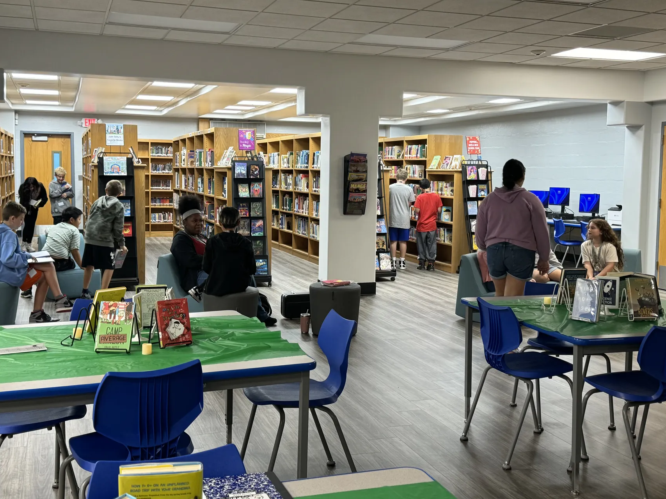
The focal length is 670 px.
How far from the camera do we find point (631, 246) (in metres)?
9.96

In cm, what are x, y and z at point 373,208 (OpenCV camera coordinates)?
(54, -54, 886)

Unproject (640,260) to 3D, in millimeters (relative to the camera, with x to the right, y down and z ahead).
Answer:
(3478, 121, 7565)

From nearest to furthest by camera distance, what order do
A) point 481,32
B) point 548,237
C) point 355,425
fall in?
point 355,425 → point 548,237 → point 481,32

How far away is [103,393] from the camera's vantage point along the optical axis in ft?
8.15

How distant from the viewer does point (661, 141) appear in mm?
9648

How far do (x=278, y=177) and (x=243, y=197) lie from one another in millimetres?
4380

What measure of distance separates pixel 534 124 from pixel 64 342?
13.3 metres

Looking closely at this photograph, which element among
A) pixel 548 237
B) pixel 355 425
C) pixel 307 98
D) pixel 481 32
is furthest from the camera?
pixel 307 98

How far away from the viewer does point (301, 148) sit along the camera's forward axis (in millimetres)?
12951

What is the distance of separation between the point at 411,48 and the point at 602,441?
5.28 meters

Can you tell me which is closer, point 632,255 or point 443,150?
point 632,255

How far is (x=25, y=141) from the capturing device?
1784 centimetres

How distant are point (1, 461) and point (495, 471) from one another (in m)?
2.74

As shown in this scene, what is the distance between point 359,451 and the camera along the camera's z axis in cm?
392

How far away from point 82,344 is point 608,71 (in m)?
8.50

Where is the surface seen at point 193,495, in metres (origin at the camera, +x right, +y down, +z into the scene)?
(-0.31, 0.55, 1.49)

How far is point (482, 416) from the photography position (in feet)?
14.9

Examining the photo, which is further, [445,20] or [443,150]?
[443,150]

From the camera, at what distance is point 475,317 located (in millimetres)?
7257

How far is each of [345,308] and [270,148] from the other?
8616 millimetres

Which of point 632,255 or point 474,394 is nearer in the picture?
point 474,394

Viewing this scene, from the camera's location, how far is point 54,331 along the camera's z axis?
3452 mm
